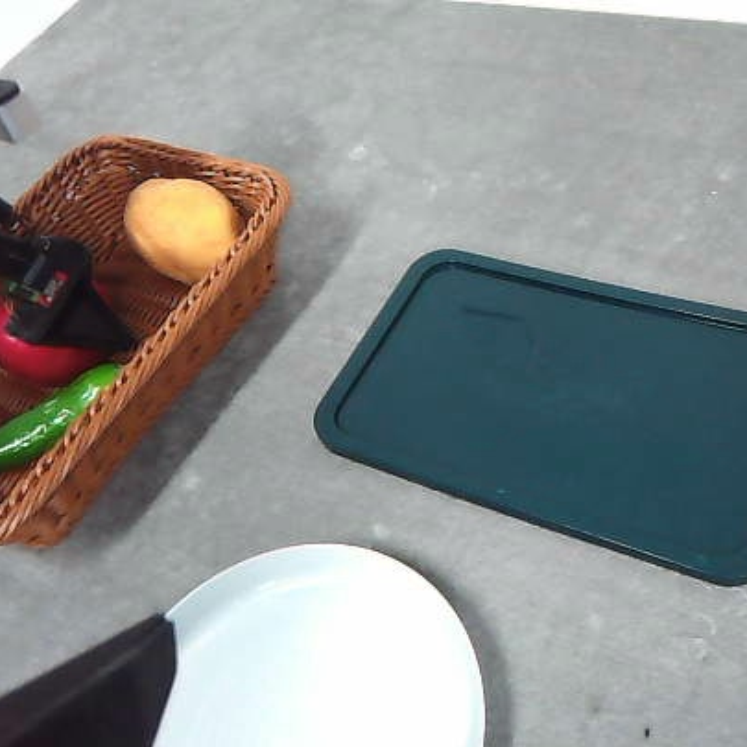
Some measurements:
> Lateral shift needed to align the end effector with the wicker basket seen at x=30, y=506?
Something like 22.5 centimeters to the left.
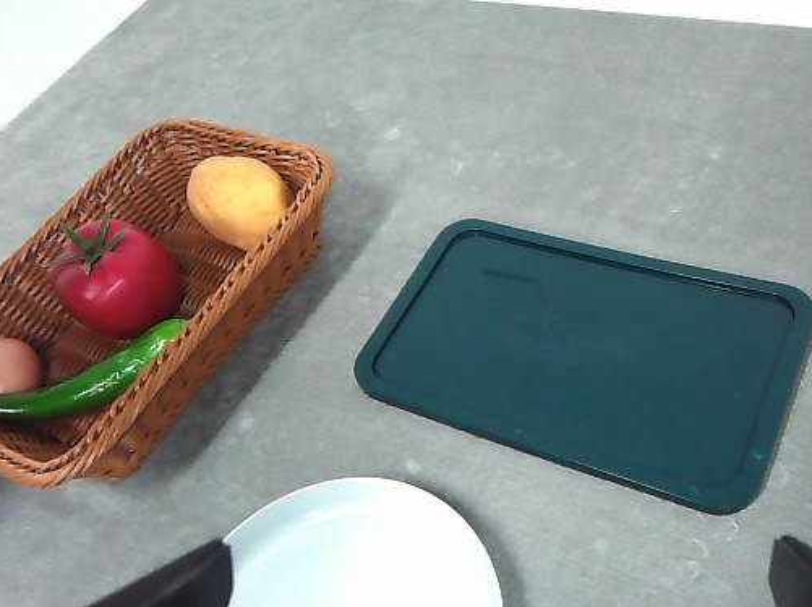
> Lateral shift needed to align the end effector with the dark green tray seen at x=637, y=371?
Something like 8.4 centimeters to the right.
